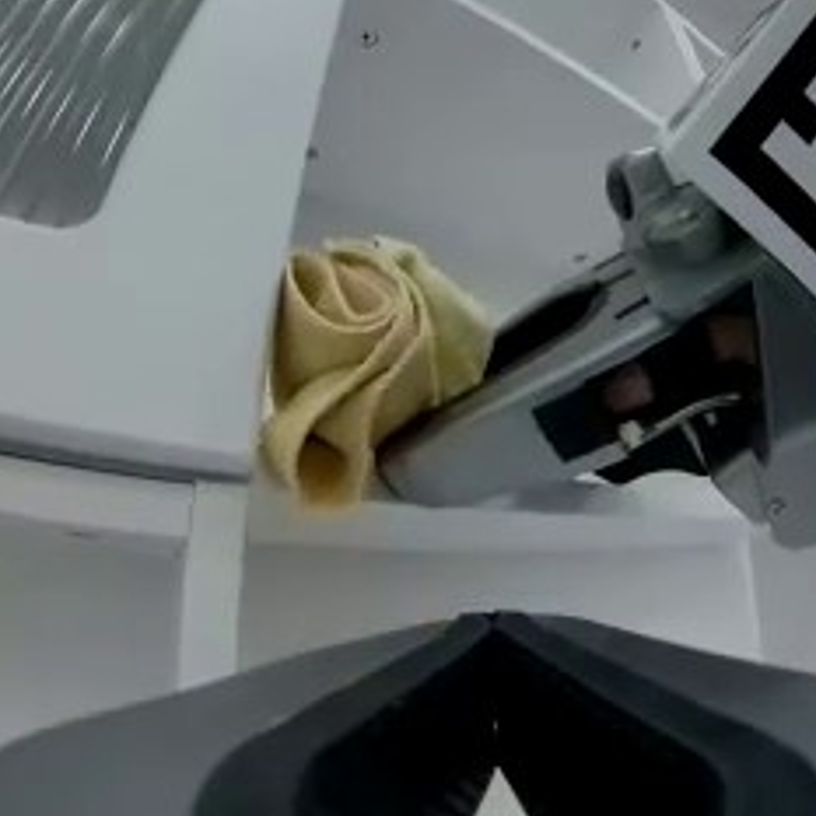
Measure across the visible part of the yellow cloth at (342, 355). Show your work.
Physical size ≈ 5.4 cm
Endpoints: (282, 293), (406, 421)
Size in pixels = sqrt((406 - 282)^2 + (421 - 293)^2) = 178 px
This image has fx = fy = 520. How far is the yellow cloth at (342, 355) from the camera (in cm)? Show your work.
Distance from the camera = focal length * physical size / size in pixels = 520 * 5.4 / 178 = 15.8 cm
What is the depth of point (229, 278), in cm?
15.2
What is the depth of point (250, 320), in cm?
15.2
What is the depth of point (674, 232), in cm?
13.3
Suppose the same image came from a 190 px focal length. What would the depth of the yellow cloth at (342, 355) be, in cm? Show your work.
Distance from the camera = focal length * physical size / size in pixels = 190 * 5.4 / 178 = 5.8 cm
